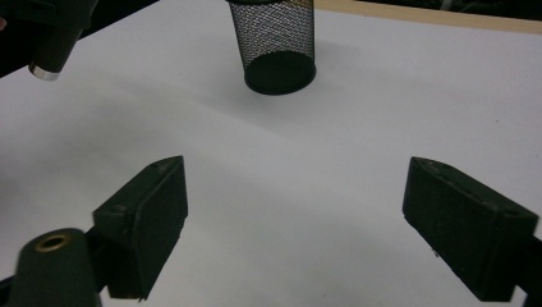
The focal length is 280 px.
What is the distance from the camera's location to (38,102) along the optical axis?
0.348 meters

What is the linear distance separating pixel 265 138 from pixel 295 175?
0.052 metres

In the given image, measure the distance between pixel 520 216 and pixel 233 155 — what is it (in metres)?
0.209

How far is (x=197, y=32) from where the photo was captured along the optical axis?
43.0 centimetres

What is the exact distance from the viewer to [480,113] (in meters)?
0.244

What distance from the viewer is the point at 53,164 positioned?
27.1 cm

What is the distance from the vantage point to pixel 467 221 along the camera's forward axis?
70 mm

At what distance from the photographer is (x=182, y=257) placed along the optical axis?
192mm

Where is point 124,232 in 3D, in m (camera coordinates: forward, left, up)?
(0.061, 0.032, -0.017)

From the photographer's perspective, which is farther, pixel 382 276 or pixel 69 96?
pixel 69 96

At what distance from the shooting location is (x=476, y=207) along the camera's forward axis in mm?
67

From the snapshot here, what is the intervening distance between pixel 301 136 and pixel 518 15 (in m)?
0.908

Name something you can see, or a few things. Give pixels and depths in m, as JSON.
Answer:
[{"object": "cup", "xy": [278, 44], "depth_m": 0.257}]

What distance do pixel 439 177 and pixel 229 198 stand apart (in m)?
0.164

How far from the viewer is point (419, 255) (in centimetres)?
17.2

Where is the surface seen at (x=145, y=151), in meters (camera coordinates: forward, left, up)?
(0.267, 0.121, 0.001)

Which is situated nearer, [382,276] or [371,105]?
[382,276]

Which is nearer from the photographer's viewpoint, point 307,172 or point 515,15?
point 307,172
